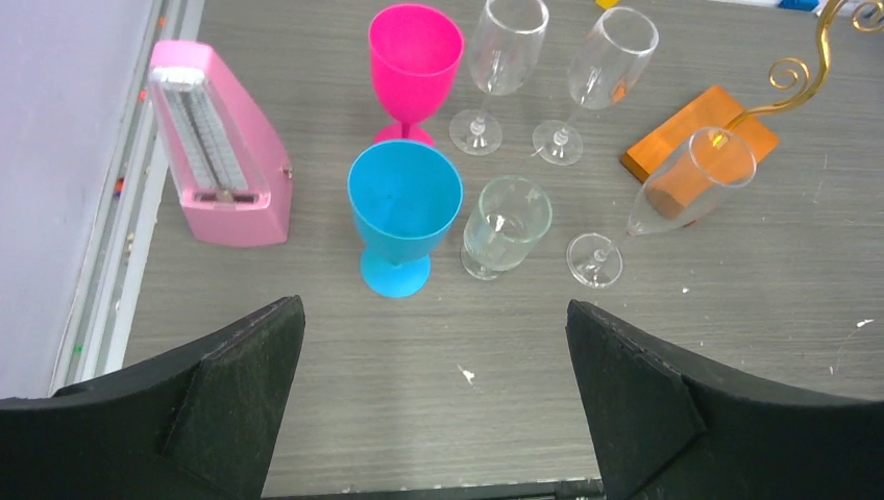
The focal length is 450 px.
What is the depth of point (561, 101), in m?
0.608
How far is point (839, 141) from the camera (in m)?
0.659
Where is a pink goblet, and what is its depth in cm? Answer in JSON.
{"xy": [415, 39], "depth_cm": 42.9}
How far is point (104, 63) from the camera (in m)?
0.516
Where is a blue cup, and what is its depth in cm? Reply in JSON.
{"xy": [403, 182], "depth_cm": 38.7}
